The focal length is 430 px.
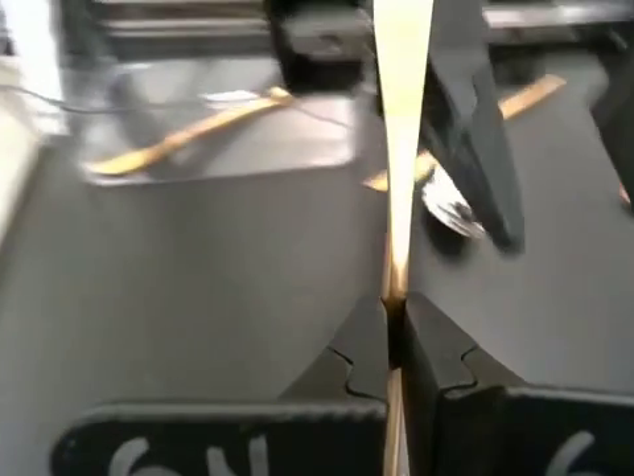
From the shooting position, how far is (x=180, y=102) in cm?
36.8

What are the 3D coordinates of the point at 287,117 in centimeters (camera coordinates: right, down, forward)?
(-2.4, -10.1, 36.1)

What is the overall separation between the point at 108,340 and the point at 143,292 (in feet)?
0.117

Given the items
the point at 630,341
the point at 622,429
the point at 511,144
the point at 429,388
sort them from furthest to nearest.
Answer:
the point at 511,144 > the point at 630,341 > the point at 429,388 > the point at 622,429

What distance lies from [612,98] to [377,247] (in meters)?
0.177

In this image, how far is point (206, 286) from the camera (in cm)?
29.4

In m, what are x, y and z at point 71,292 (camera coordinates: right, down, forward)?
(-0.165, 0.037, 0.296)

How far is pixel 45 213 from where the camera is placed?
0.329 meters

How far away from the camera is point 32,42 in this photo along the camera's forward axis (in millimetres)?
356

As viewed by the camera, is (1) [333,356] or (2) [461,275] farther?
(2) [461,275]

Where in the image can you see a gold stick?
(399,146)

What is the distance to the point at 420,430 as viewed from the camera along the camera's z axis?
73 millimetres

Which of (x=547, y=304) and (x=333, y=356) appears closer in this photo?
(x=333, y=356)

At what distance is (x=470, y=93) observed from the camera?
0.393 ft

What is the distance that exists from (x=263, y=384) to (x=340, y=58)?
191mm

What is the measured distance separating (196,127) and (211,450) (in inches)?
13.67

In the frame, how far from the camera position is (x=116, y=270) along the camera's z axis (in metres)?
0.302

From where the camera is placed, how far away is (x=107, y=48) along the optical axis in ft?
1.300
